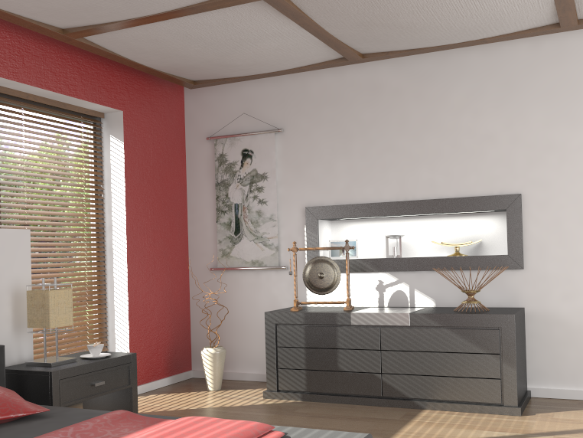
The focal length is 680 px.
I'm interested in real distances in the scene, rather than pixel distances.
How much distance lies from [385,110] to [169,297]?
2.24 m

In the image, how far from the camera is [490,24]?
13.4 feet

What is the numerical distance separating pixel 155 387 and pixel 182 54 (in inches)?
97.9

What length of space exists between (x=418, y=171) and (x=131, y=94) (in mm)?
2220

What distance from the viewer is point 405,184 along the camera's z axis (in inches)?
194

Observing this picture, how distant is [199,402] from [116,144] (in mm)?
1981

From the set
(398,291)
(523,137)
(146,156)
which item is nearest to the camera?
(523,137)

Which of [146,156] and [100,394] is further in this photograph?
[146,156]

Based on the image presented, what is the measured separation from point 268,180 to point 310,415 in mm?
1983

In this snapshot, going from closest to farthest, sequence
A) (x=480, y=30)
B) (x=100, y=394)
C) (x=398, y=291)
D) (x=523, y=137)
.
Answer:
1. (x=100, y=394)
2. (x=480, y=30)
3. (x=523, y=137)
4. (x=398, y=291)

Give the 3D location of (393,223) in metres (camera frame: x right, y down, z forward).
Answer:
(0.79, 0.03, 5.23)

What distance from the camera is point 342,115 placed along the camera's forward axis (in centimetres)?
517

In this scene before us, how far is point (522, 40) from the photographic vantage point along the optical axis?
463 cm

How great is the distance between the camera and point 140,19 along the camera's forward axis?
392cm

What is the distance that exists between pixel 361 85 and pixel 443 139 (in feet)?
2.49

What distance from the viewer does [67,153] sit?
15.7 ft

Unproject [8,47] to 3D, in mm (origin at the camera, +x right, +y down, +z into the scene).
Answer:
(-1697, -1026, 4139)

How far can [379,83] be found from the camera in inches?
199

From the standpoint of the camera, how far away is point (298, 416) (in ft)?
13.7

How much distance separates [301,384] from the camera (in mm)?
4623

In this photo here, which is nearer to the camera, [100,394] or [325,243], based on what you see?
[100,394]

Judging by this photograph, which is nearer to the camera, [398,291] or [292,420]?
[292,420]

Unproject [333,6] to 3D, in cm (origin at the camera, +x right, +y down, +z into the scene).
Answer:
(23, -117, 378)
